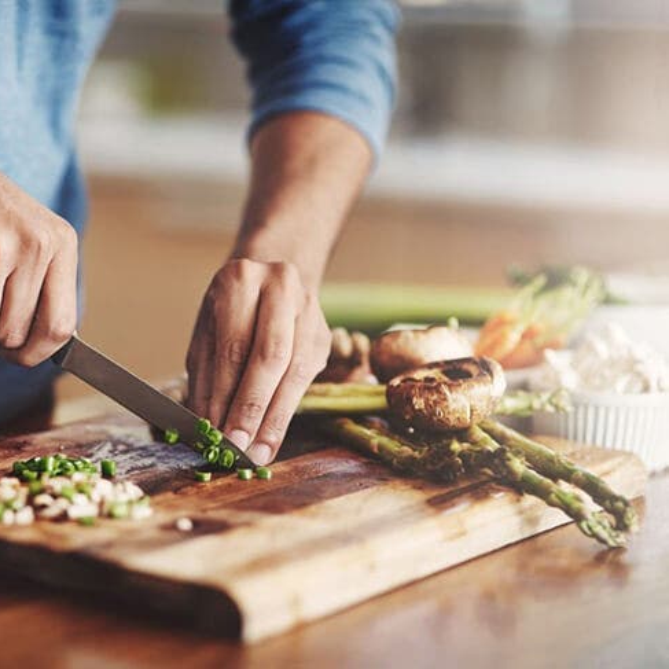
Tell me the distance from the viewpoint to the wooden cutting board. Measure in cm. 99.5
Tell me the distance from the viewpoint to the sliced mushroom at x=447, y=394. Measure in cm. 112.3
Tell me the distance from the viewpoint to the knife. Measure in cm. 112.9
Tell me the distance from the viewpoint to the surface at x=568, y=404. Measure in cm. 118.4
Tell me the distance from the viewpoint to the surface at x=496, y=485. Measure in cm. 106.8
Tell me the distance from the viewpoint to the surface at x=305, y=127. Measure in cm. 137.5
